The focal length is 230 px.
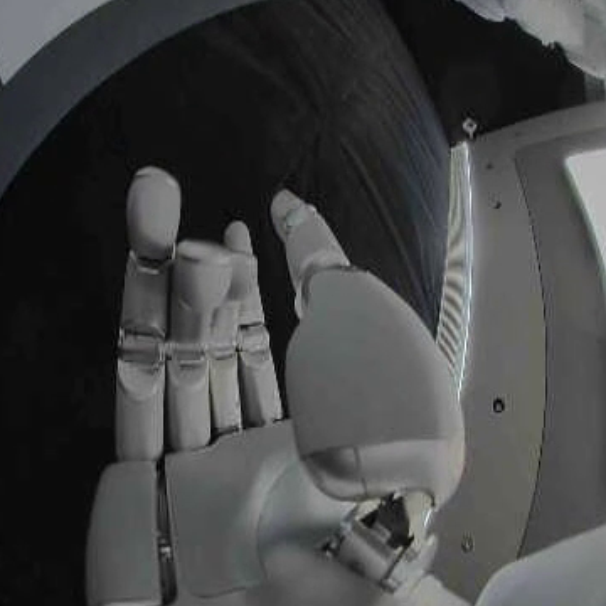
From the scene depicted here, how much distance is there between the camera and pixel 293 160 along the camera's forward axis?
2.340 ft

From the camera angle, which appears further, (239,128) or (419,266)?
(419,266)

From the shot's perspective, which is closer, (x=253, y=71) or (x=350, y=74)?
(x=253, y=71)

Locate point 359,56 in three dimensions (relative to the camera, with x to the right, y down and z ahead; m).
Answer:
(0.378, -1.186, 1.038)

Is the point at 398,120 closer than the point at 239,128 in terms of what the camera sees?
No

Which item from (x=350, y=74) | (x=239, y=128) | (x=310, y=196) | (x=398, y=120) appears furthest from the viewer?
(x=398, y=120)

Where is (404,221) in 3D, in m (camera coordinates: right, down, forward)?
(0.608, -0.379, 1.237)

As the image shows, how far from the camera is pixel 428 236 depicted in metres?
1.48

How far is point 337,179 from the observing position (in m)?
0.86

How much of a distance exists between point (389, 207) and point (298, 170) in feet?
2.06

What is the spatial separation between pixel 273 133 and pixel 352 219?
0.43m

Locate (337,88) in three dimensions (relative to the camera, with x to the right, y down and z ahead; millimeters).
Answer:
(185, -815, 888)

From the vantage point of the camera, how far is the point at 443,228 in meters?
1.73

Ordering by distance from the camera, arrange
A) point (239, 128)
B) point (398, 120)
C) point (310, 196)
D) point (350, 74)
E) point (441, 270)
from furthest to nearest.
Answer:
point (441, 270)
point (398, 120)
point (350, 74)
point (310, 196)
point (239, 128)

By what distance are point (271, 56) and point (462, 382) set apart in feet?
6.61

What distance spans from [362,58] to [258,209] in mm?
1204

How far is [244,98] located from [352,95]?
676mm

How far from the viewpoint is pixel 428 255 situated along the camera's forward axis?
1463 millimetres

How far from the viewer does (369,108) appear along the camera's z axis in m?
1.05

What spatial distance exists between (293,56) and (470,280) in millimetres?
1864

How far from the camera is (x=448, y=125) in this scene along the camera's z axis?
2206 millimetres

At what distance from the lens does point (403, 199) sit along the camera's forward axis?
4.063ft

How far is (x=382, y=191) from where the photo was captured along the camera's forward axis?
108.9cm
